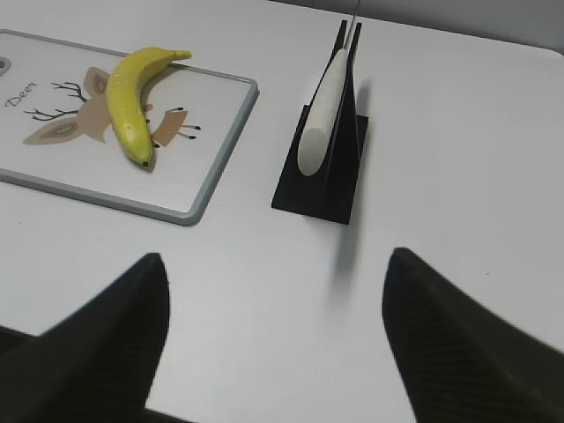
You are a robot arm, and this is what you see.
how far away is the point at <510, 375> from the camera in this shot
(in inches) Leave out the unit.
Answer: 2.6
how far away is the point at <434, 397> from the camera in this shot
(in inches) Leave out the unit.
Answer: 3.6
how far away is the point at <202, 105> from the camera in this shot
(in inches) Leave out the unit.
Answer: 19.6
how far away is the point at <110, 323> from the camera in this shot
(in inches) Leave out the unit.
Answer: 3.3
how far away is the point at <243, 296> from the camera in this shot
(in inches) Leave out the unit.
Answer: 14.3
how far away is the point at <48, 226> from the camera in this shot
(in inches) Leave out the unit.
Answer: 15.6
